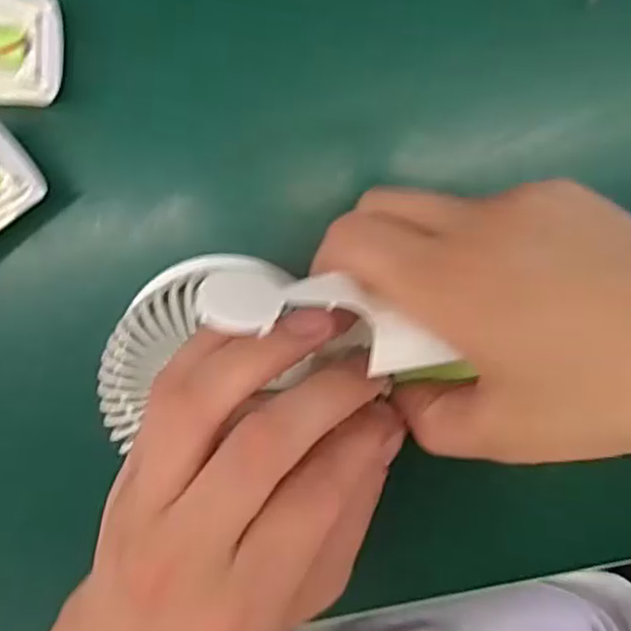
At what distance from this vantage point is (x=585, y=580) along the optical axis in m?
0.375

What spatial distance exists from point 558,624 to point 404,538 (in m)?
0.109

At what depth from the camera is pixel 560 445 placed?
0.609ft

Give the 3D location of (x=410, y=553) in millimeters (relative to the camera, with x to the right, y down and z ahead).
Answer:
(47, 111, 313)

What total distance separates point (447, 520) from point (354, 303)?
0.164 metres

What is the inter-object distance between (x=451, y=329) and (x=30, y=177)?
0.171m

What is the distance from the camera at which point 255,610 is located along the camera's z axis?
19.1 centimetres

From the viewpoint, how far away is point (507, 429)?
0.629 ft

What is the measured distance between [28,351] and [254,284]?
0.164 meters

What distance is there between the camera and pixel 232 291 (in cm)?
18.7

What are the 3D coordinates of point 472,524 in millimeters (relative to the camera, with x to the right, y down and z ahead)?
(76, 98, 309)

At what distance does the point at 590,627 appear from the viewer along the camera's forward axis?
34.9 centimetres

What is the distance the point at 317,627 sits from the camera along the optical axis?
39.4 centimetres

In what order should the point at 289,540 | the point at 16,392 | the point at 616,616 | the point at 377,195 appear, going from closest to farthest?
the point at 289,540
the point at 377,195
the point at 16,392
the point at 616,616

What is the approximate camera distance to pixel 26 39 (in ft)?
0.769

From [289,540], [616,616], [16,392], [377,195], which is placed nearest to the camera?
[289,540]

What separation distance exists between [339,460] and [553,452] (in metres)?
0.065

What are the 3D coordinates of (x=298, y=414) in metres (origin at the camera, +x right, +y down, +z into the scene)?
(-0.004, 0.027, 0.188)

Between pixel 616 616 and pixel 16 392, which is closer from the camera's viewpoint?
pixel 16 392

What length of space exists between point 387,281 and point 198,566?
97 mm

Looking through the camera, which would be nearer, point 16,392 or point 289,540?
point 289,540

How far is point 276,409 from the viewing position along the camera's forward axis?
18.7 cm
